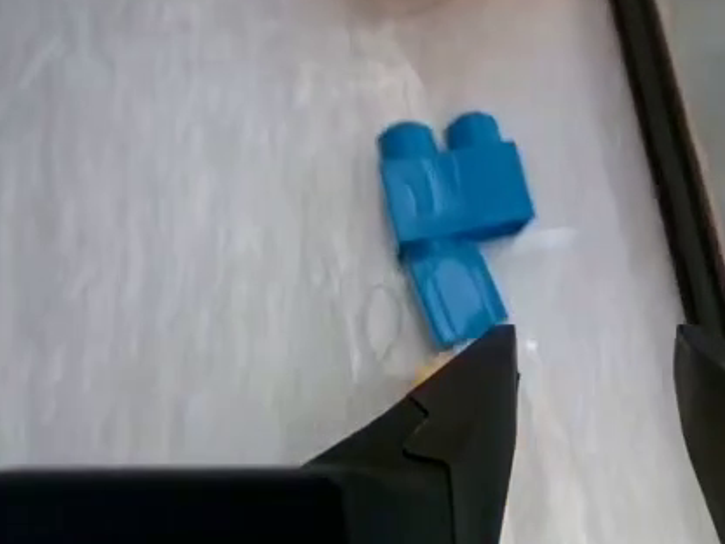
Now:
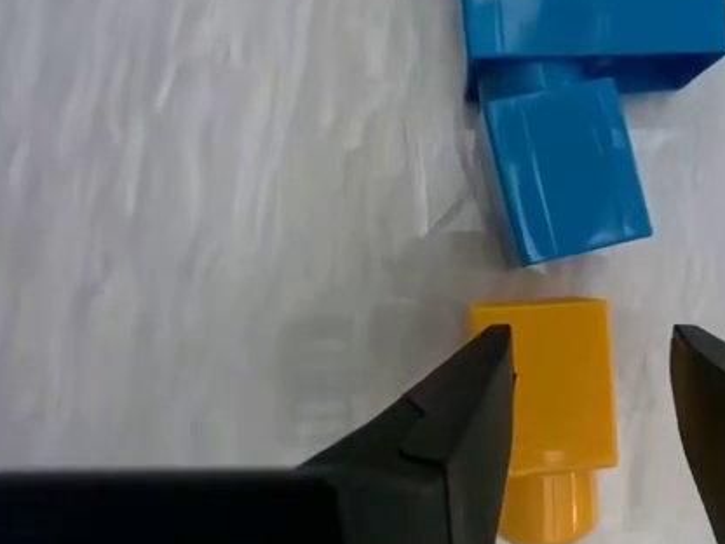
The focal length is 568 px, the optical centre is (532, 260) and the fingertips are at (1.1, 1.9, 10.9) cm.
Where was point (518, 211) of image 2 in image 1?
[436, 318]
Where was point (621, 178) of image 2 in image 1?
[488, 292]
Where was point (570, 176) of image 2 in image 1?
[460, 295]
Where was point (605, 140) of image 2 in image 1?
[477, 272]
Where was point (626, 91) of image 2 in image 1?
[485, 239]
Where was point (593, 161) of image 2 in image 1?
[473, 284]
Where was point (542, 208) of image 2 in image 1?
[449, 314]
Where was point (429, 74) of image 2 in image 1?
[371, 248]
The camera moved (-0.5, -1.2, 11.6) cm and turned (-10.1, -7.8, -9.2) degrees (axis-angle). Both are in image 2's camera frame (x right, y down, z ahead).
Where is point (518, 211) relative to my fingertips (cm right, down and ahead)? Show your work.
Match in image 1: (436, 318)
Lens distortion: small
Without the rotation = (436, 318) rotated by (10.1, 7.8, 9.2) degrees = (514, 208)
Disparity in x = 514 - 518 = -4 px, too small to triangulate
Depth by eye: about 12.6 cm
Right of the camera = (x - centre x) * depth / focal length = (518 - 532) * 12.6 / 568 = -0.3 cm
Down from the camera = (y - centre y) * depth / focal length = (211 - 260) * 12.6 / 568 = -1.1 cm
Offset = (right, down, depth) - fingertips = (-0.3, -1.1, 12.6) - (1.1, 1.9, 10.9) = (-1.4, -3.0, 1.7) cm
If I closed now, would that point be between the fingertips? no
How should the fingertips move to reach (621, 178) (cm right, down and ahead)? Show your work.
Match in image 1: (488, 292)
Lens distortion: small
Without the rotation = (488, 292) rotated by (10.1, 7.8, 9.2) degrees = (569, 191)
Disparity in x = 569 - 621 = -52 px
Pixels from centre = 569 - 532 = 37 px
Depth = (focal length * move right - pixels from centre * move ahead) / disparity = (568 * (-0.5) - 37 * 11.6) / (-52) = (-284 - 429.2) / (-52) = -713.2 / (-52) = 13.7 cm
Right of the camera = (x - centre x) * depth / focal length = (621 - 532) * 13.7 / 568 = 2.1 cm
Down from the camera = (y - centre y) * depth / focal length = (178 - 260) * 13.7 / 568 = -2.0 cm
Offset = (right, down, depth) - fingertips = (2.1, -2.0, 13.7) - (1.1, 1.9, 10.9) = (1.0, -3.9, 2.8) cm
If I closed now, would that point be between the fingertips? no
